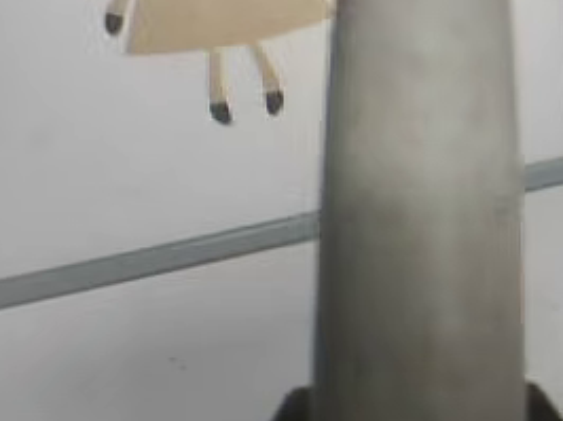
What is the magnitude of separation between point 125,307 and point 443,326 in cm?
24.7

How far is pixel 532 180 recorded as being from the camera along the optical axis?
315 mm

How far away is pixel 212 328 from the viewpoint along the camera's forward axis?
329 mm

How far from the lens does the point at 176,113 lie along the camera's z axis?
0.315 m

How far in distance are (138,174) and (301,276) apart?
0.189 feet

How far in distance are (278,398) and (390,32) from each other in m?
0.248

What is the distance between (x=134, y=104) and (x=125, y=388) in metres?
0.088

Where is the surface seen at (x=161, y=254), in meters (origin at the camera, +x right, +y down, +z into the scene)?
(-0.035, 0.014, 0.321)

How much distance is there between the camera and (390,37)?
95mm

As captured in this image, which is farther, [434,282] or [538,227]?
[538,227]

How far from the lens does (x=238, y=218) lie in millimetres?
318

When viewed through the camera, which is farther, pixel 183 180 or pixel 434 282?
pixel 183 180

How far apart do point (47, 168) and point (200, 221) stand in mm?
46

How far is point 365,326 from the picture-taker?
0.302ft

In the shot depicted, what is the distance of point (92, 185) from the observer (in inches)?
12.54

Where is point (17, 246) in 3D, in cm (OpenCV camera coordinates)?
(-7.7, 1.1, 32.1)

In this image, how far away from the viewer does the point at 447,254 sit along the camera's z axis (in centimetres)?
9.1

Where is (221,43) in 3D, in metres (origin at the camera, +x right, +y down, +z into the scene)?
(-0.017, -0.049, 0.313)

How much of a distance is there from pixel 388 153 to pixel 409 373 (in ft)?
0.065

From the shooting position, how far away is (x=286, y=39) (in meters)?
0.312
